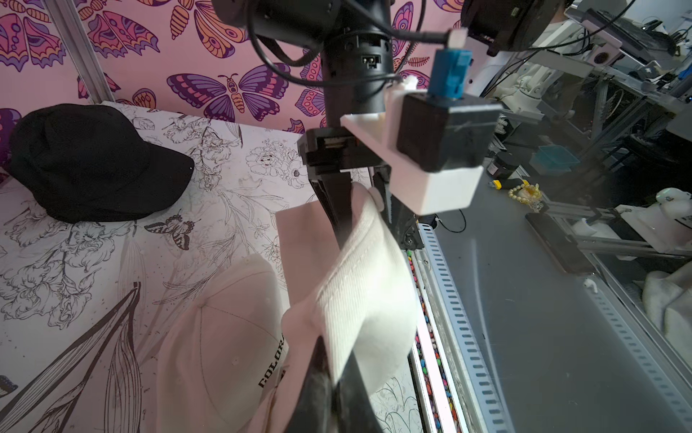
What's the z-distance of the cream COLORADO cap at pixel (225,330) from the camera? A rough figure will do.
~26 centimetres
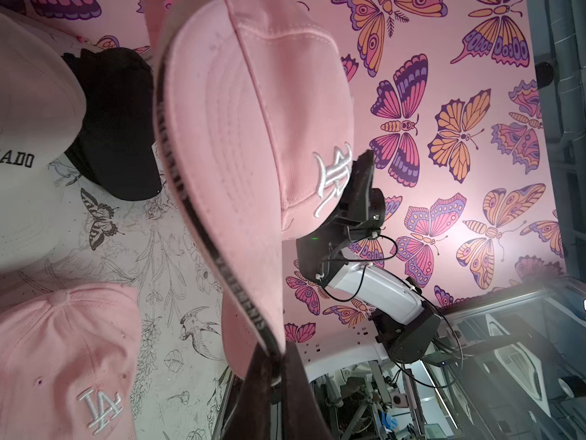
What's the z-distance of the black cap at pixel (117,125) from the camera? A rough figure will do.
~35 centimetres
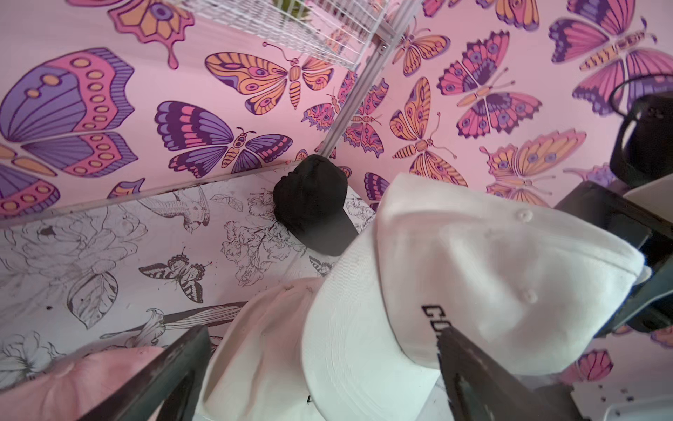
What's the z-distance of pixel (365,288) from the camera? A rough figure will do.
~18 centimetres
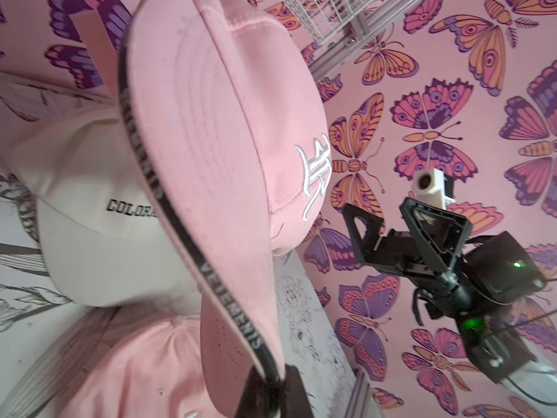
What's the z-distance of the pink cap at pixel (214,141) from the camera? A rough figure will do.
~8 centimetres
